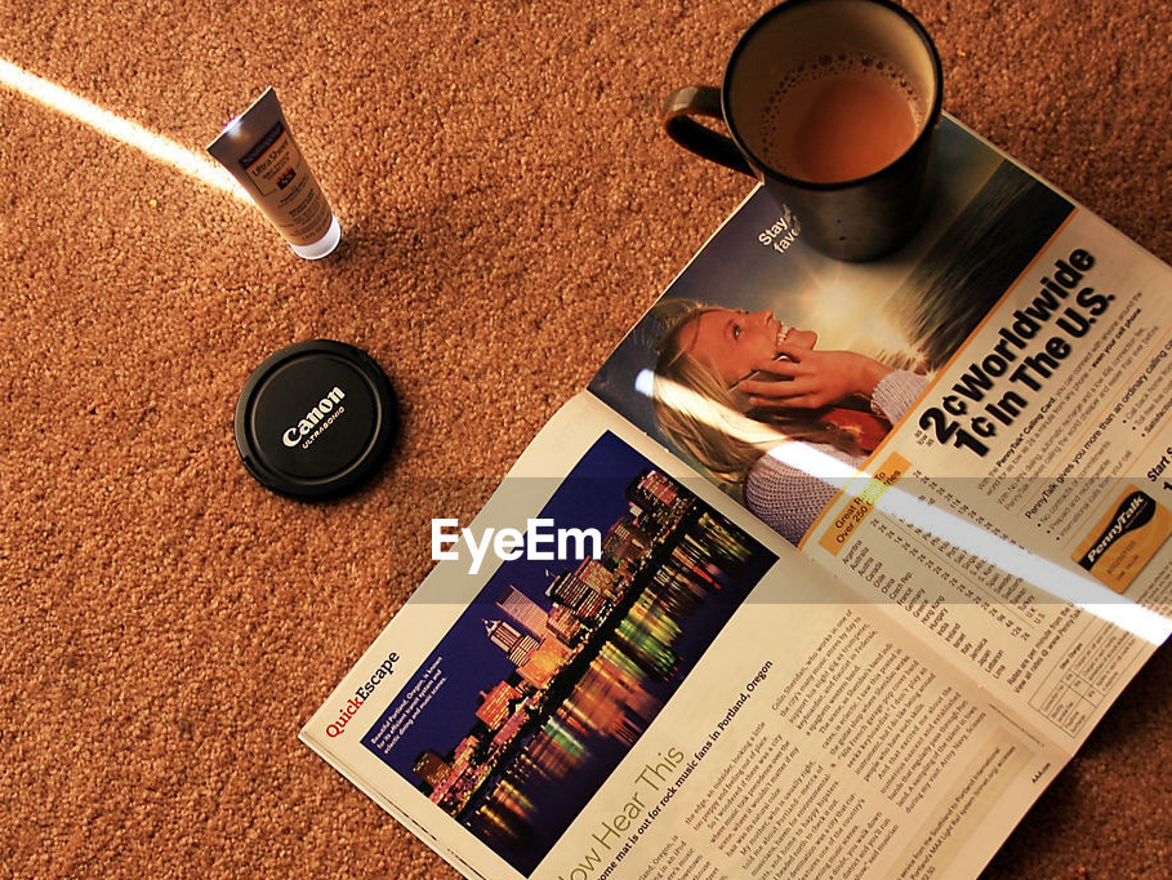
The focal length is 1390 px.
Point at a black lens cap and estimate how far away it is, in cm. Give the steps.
Position in the image: (316, 420)
Opposite edges: (248, 470), (379, 368)
Size in pixels = sqrt((379 - 248)^2 + (470 - 368)^2) = 166 px
True size ≈ 7.4 cm
Distance from the camera = focal length * true size / size in pixels = 1390 * 7.4 / 166 = 62.0 cm
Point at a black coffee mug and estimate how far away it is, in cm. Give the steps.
Position in the image: (825, 116)
Opposite edges: (760, 18), (912, 232)
Size in pixels = sqrt((912 - 760)^2 + (232 - 18)^2) = 262 px
True size ≈ 10.4 cm
Distance from the camera = focal length * true size / size in pixels = 1390 * 10.4 / 262 = 55.2 cm
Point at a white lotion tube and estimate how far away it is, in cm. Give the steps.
Position in the image: (277, 176)
Opposite edges: (241, 114), (325, 256)
Size in pixels = sqrt((325 - 241)^2 + (256 - 114)^2) = 165 px
True size ≈ 6.8 cm
Distance from the camera = focal length * true size / size in pixels = 1390 * 6.8 / 165 = 57.3 cm
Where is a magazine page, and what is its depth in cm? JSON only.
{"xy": [685, 758], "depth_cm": 60.1}
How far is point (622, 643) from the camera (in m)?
0.605
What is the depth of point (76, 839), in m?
0.617
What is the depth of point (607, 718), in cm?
60.3
